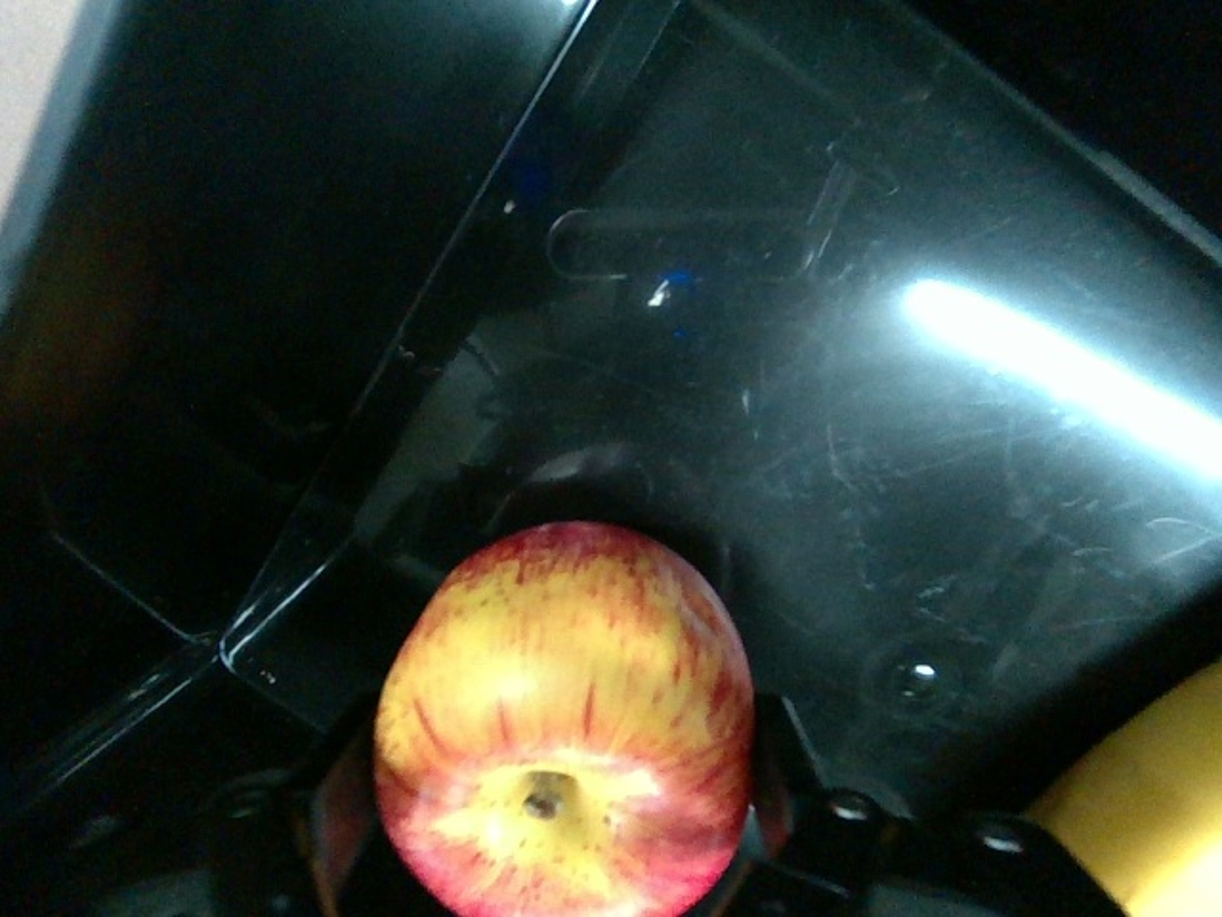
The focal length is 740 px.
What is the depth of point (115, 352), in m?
0.09
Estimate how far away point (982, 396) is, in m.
0.16
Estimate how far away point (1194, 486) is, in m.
0.16
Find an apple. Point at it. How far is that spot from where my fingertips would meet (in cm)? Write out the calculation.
Where the fingertips would meet: pixel (570, 746), depth ≈ 16.4 cm
Apple: pixel (566, 707), depth ≈ 11.5 cm
Forward = object depth - fingertip depth = 11.5 - 16.4 = -4.9 cm
Right of the fingertips ≈ 0.2 cm
Down from the fingertips ≈ -2.5 cm
Distance = √(forward² + right² + down²) = √((-4.9)² + 0.2² + (-2.5)²) = 5.5 cm
